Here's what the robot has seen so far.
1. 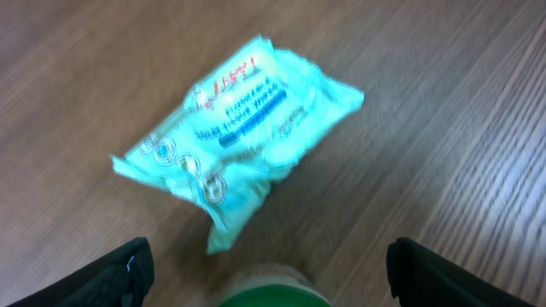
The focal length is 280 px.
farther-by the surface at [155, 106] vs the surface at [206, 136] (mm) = 40
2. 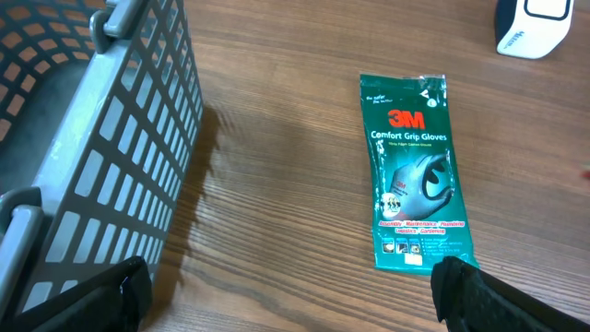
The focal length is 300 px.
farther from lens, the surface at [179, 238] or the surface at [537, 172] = surface at [537, 172]
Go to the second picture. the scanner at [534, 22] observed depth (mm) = 471
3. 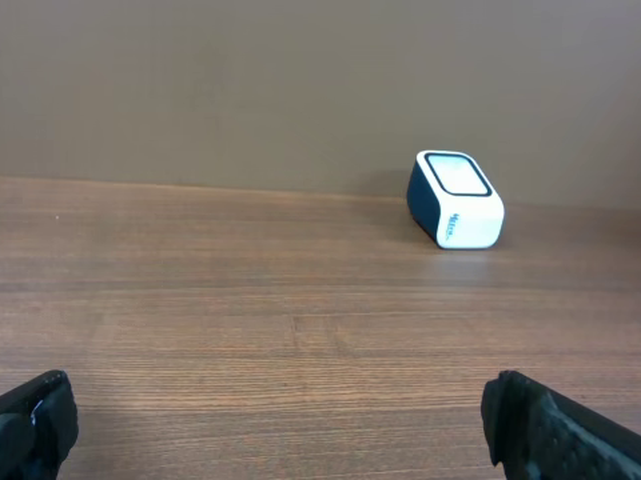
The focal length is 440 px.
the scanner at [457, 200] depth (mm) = 535
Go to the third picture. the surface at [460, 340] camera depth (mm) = 401
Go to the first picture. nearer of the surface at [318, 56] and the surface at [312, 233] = surface at [312, 233]
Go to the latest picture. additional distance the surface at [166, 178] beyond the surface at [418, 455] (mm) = 297
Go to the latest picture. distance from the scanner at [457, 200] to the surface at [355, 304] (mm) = 205
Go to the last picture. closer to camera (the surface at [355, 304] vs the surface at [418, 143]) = surface at [355, 304]
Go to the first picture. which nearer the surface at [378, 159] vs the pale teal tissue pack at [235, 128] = pale teal tissue pack at [235, 128]
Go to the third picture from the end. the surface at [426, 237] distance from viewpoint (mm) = 168
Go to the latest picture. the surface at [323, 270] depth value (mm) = 466
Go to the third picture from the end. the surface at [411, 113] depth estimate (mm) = 187
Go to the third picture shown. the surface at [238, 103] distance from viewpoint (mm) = 556
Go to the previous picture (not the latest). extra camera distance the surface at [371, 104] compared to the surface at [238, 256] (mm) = 71
